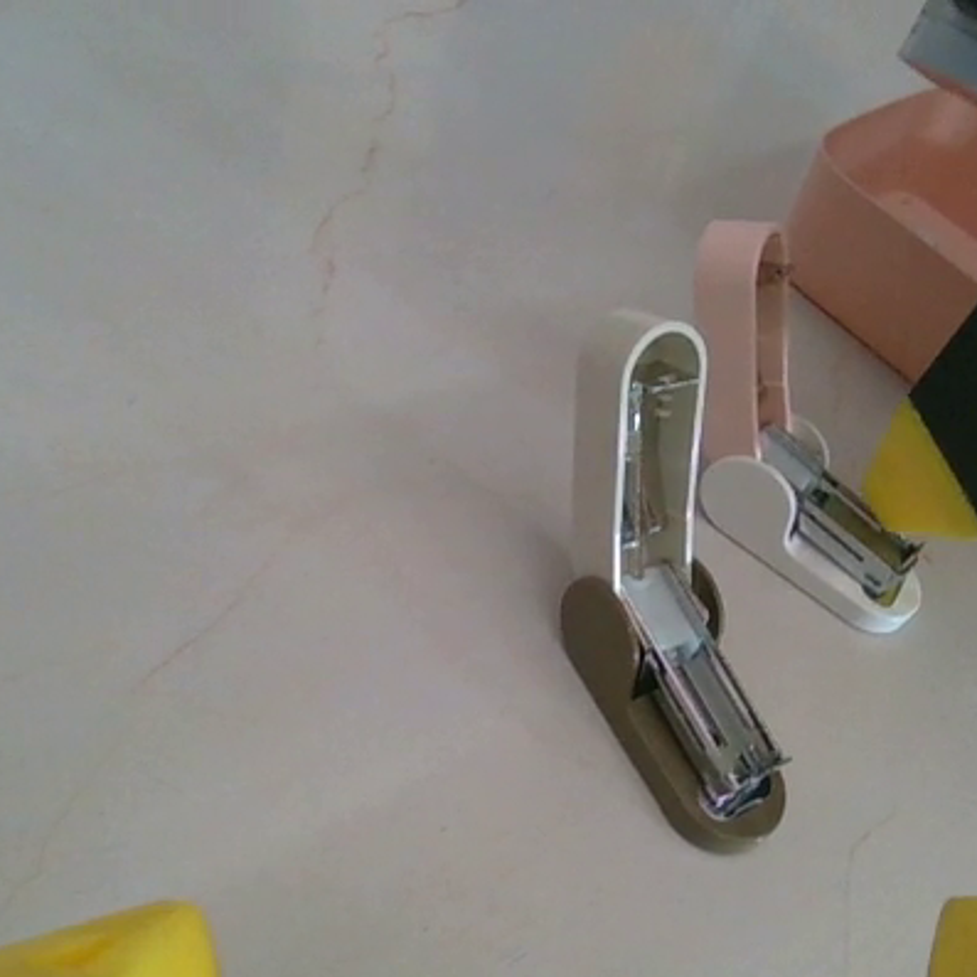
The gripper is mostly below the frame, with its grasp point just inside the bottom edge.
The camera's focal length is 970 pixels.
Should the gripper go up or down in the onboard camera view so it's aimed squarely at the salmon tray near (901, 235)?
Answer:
Up
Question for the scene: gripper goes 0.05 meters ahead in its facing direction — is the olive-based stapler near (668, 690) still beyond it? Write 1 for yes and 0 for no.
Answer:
1
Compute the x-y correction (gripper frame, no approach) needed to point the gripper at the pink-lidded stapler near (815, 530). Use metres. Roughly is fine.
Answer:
Right by 0.06 meters and down by 0.02 meters
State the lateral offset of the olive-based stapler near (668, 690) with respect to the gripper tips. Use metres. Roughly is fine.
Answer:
Right by 0.02 meters
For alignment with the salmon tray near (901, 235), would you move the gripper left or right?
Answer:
Right
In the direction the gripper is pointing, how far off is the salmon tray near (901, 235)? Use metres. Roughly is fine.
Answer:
0.25 meters
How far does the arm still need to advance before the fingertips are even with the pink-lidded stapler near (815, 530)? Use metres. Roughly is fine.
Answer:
0.16 meters
